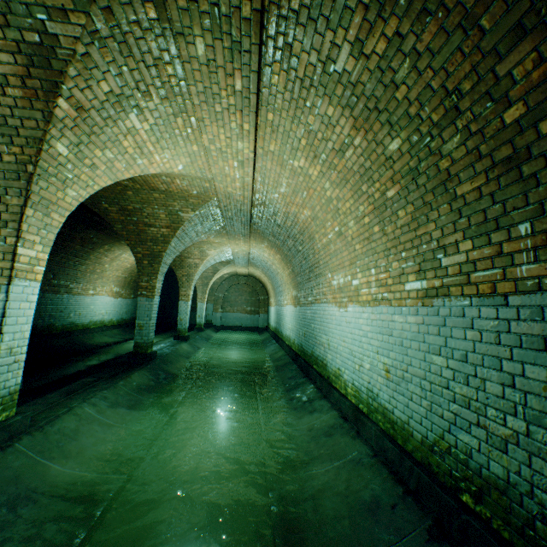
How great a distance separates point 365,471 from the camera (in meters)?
3.14

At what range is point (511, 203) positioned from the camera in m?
1.89

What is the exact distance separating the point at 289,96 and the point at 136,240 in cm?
622

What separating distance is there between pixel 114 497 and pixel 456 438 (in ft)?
11.3

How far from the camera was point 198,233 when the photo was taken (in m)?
9.02

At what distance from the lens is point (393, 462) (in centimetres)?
305

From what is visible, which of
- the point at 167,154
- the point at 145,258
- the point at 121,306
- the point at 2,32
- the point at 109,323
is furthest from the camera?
the point at 121,306

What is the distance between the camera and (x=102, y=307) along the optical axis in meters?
14.8

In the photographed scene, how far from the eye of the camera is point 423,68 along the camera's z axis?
2154mm

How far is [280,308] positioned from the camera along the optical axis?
47.7 feet

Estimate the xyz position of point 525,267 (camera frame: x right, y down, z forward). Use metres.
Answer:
(1.66, -0.04, 1.81)

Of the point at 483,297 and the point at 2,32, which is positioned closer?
the point at 483,297

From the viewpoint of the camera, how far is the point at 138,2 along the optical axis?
242 cm

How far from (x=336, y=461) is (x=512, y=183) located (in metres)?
3.55

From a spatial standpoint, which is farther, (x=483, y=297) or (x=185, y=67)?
(x=185, y=67)

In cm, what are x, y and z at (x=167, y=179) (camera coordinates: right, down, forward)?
(-234, -206, 601)

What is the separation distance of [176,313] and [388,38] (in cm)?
2294

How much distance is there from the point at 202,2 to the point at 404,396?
433 cm

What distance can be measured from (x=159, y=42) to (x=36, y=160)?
187cm

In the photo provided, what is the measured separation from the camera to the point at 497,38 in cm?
169

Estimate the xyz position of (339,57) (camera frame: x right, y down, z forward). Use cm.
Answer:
(63, -205, 259)

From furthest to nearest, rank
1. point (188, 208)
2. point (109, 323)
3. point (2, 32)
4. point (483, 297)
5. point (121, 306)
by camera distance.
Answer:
1. point (121, 306)
2. point (109, 323)
3. point (188, 208)
4. point (2, 32)
5. point (483, 297)

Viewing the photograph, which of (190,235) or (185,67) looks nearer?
(185,67)
